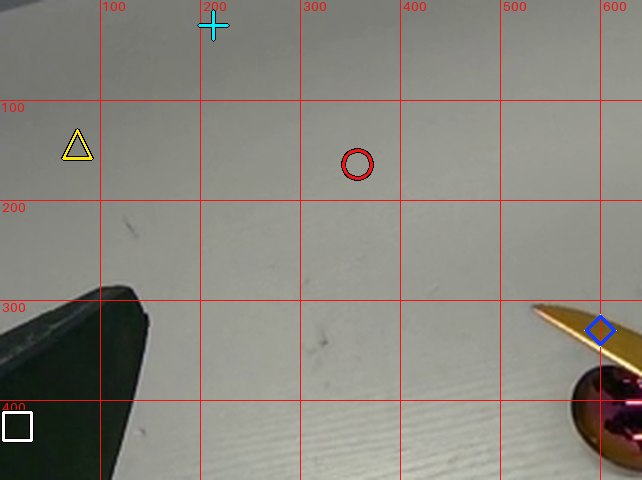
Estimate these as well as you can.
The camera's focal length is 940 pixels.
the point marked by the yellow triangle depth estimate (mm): 564
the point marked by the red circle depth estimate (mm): 503
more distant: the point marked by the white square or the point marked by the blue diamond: point marked by the blue diamond
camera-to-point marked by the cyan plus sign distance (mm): 582
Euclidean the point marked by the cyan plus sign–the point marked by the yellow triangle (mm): 109
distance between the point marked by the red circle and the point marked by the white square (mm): 399
